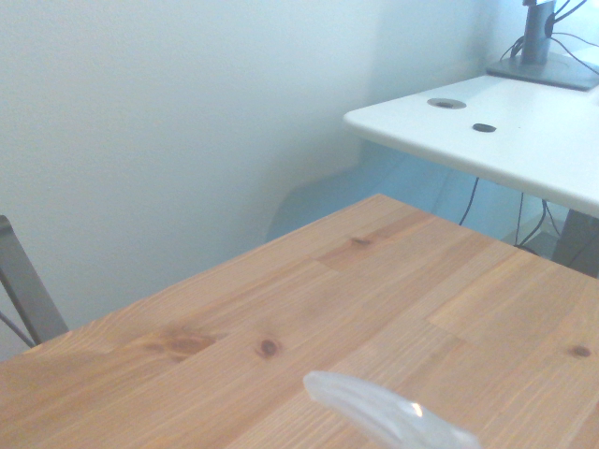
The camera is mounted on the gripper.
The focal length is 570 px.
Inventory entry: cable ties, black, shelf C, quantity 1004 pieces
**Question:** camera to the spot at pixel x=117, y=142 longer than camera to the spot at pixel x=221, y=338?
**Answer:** yes

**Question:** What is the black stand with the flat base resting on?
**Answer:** It is resting on the white desk.

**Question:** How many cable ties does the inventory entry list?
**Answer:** The entry lists 1004 pieces.

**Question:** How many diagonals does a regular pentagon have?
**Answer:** A regular pentagon has five diagonals.

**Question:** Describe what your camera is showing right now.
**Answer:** A wooden tabletop with dark knots fills the foreground, with a pale translucent object at the bottom edge, a plain wall behind, and a white desk with a dark stand and cables at the upper right.

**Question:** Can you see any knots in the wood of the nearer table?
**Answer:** Yes, several dark knots are visible in the wood.

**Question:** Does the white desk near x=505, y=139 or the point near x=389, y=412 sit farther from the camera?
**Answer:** the white desk

